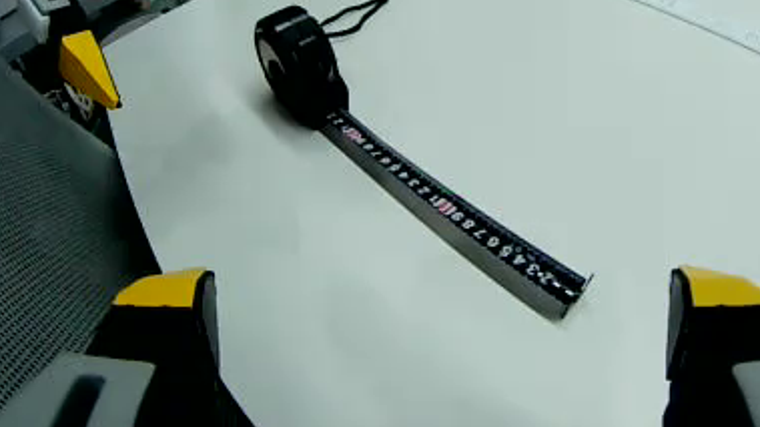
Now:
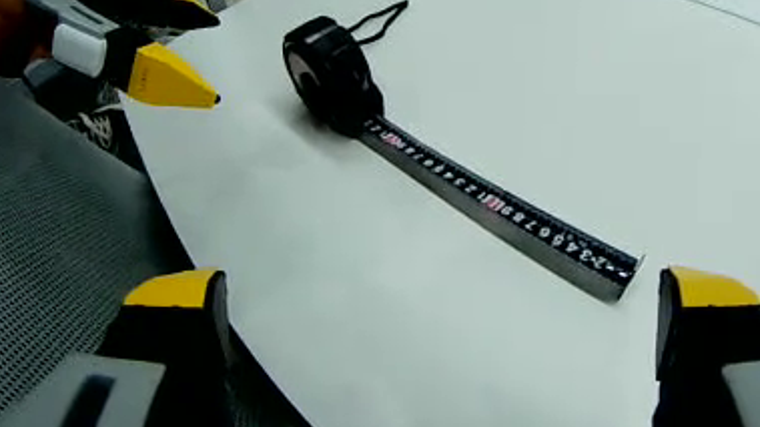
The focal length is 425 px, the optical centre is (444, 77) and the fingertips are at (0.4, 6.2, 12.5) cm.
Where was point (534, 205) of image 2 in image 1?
[484, 212]
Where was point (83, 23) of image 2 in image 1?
out of view
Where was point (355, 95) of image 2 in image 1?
[320, 86]
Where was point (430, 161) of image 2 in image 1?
[387, 159]
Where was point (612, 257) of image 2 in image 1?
[559, 274]
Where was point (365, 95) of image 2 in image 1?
[330, 87]
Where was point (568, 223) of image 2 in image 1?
[517, 234]
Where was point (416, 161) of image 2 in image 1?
[373, 158]
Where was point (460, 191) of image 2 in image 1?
[413, 192]
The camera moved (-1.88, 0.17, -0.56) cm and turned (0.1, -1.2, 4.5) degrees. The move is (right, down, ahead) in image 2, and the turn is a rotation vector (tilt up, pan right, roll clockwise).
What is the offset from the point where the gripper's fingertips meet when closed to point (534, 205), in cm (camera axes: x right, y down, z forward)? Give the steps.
Same point in image 1: (484, 212)
Lens distortion: too large to triangulate
Depth by eye ≈ 26.0 cm
Right of the camera ≈ 5.8 cm
Down from the camera ≈ 8.2 cm
Offset = (right, down, depth) - fingertips = (5.8, 8.2, 26.0) - (0.4, 6.2, 12.5) = (5.4, 2.0, 13.5) cm
If I closed now, would that point be between the fingertips? no
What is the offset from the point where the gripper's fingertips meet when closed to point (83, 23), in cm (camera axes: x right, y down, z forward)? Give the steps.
Same point in image 1: out of view, so can't triangulate
Depth by eye ≈ 15.6 cm
Right of the camera ≈ -18.4 cm
Down from the camera ≈ -2.8 cm
Offset = (right, down, depth) - fingertips = (-18.4, -2.8, 15.6) - (0.4, 6.2, 12.5) = (-18.8, -9.0, 3.1) cm
If I closed now, would that point be between the fingertips? no
